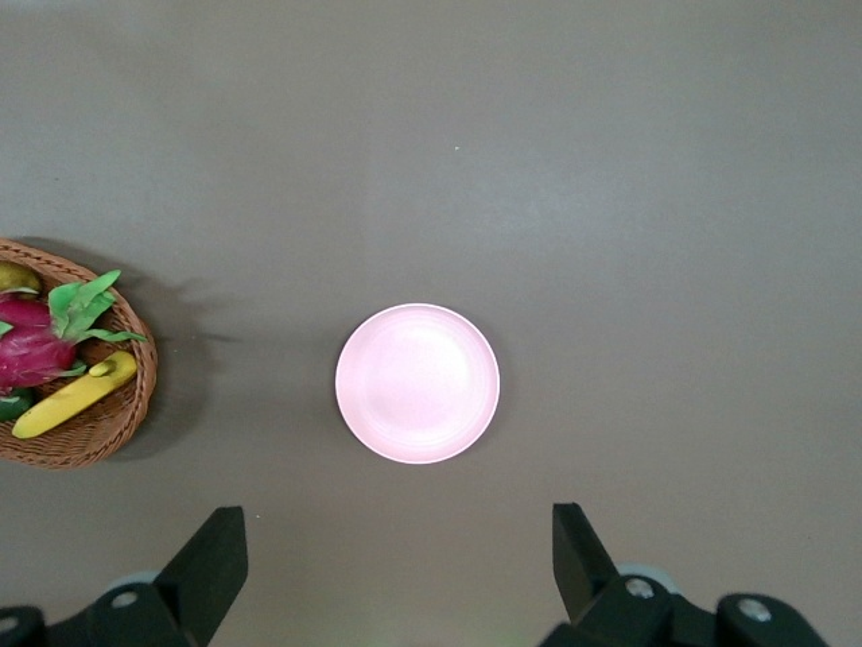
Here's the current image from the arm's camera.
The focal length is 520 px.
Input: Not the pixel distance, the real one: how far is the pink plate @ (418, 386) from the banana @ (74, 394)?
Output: About 39.8 cm
